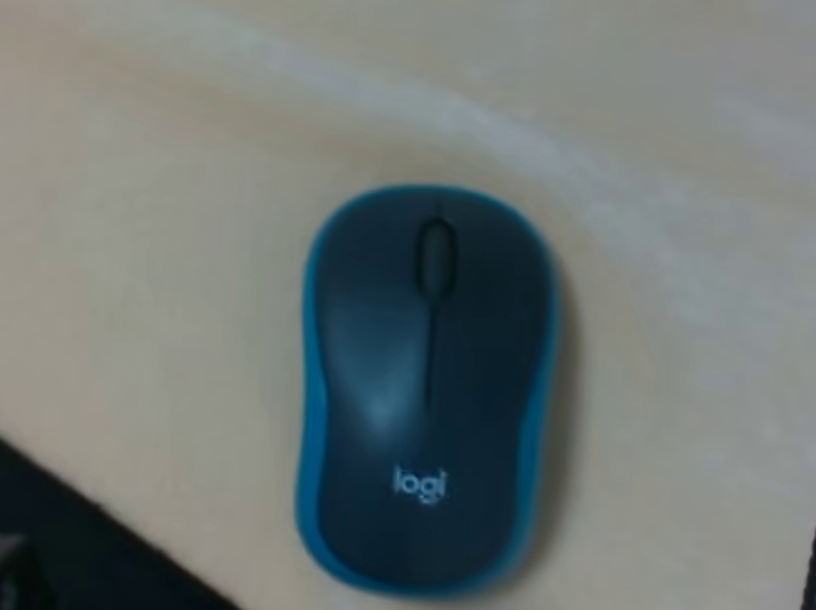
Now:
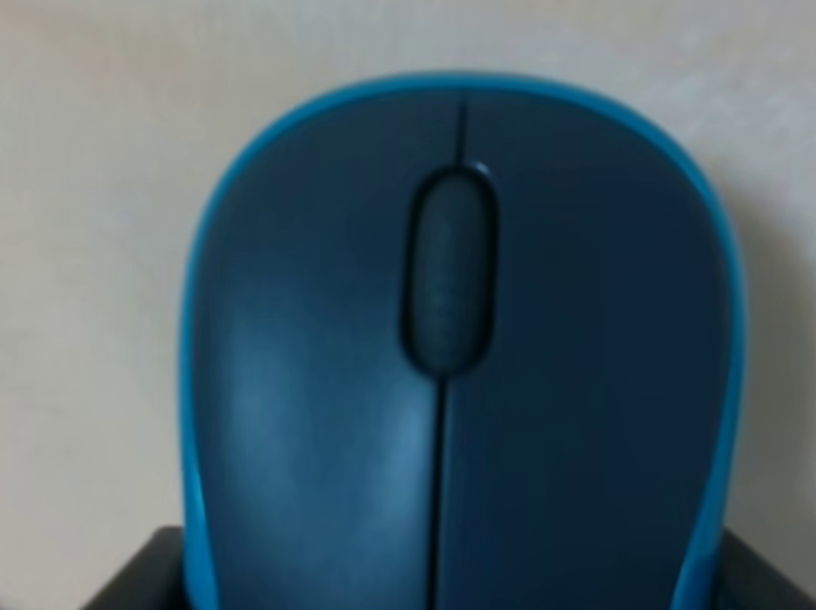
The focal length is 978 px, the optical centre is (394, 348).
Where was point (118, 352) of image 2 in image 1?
[150, 282]
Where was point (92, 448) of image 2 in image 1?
[124, 349]
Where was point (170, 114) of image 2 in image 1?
[201, 128]
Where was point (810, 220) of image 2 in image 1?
[595, 218]
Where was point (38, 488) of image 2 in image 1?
[82, 378]
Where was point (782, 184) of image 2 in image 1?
[578, 195]
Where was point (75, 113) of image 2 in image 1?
[139, 123]
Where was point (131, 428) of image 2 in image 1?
[153, 336]
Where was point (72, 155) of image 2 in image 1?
[134, 150]
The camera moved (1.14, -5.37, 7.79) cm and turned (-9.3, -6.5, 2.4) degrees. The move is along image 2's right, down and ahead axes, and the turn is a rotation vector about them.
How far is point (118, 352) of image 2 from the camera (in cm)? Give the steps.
Match in image 1: (150, 282)
Lens distortion: small
Corrected for the turn = (150, 282) rotated by (9.3, 6.5, -2.4) degrees = (255, 131)
Disparity in y = 131 - 352 = -221 px
Pixels from centre = 131 - 348 = -217 px
Depth = (focal length * move down - pixels from centre * move ahead) / disparity = (978 * (-5.37) - (-217) * 7.79) / (-221) = (-5251.86 - (-1690.43)) / (-221) = -3561.43 / (-221) = 16.1 cm
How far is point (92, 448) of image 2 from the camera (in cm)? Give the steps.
Match in image 1: (124, 349)
Lens distortion: small
Corrected for the turn = (124, 349) rotated by (9.3, 6.5, -2.4) degrees = (235, 200)
Disparity in y = 200 - 448 = -248 px
Pixels from centre = 200 - 348 = -148 px
Depth = (focal length * move down - pixels from centre * move ahead) / disparity = (978 * (-5.37) - (-148) * 7.79) / (-248) = (-5251.86 - (-1152.92)) / (-248) = -4098.94 / (-248) = 16.5 cm
